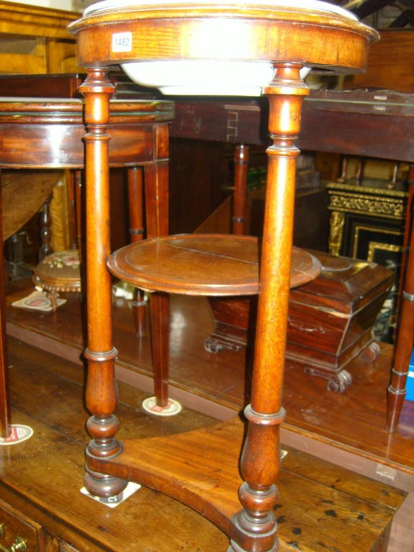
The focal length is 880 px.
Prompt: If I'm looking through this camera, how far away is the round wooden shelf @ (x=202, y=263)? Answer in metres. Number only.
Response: 1.356

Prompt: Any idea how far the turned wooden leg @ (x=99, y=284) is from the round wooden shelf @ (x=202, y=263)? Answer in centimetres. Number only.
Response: 16.2

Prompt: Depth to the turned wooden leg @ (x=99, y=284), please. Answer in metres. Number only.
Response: 1.364

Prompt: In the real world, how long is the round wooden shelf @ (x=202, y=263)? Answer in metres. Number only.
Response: 0.322

